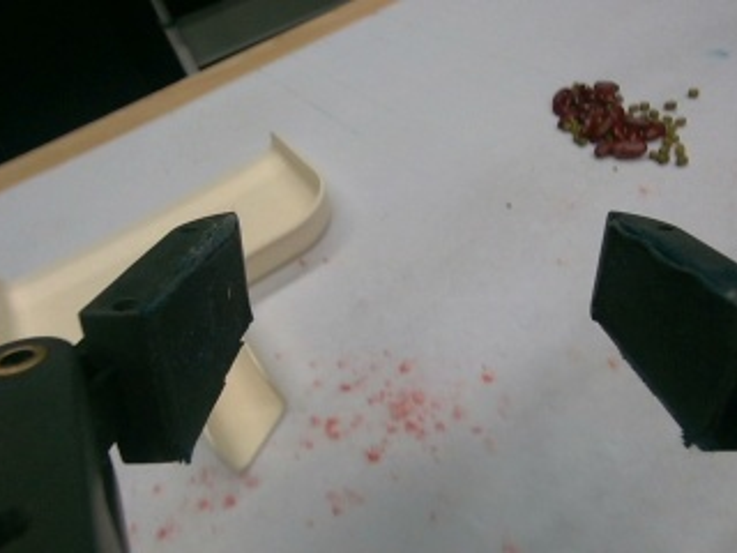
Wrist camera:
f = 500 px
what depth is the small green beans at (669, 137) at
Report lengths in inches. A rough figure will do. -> About 10 in from the camera.
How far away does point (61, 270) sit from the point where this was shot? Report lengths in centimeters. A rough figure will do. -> It's 29 cm away.
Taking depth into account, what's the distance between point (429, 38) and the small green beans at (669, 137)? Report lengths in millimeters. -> Looks like 210 mm.
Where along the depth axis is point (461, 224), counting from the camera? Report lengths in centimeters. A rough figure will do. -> Maybe 24 cm.
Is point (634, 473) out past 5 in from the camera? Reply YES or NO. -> YES
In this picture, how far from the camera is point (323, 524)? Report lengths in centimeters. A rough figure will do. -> Depth: 16 cm.
